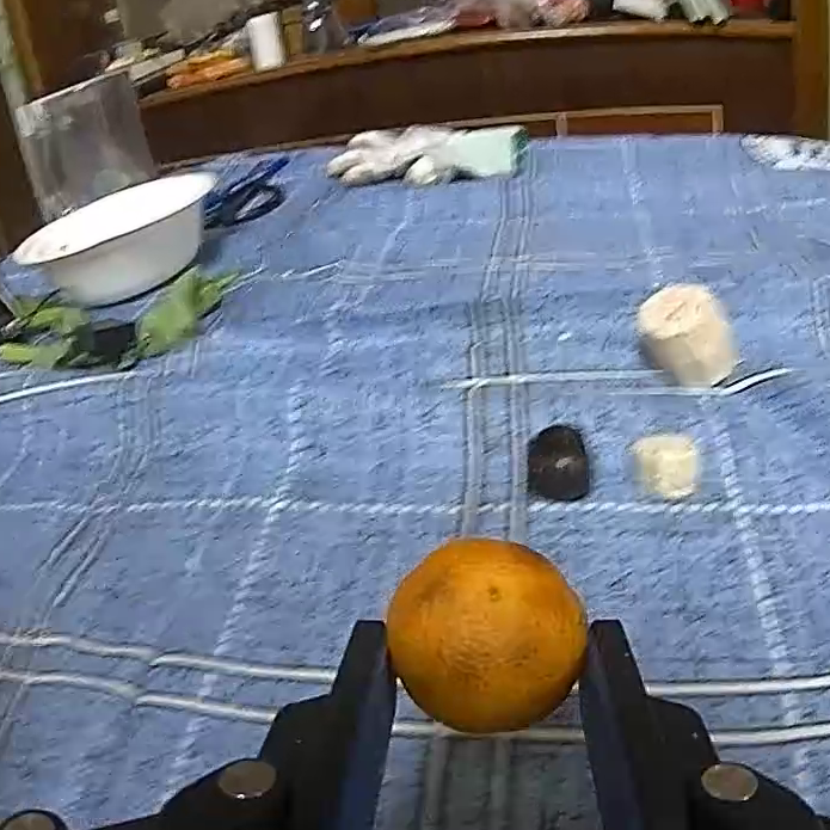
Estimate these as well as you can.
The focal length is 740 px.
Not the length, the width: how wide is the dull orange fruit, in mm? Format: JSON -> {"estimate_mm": 30}
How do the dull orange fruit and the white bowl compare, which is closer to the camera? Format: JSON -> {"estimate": "dull orange fruit"}
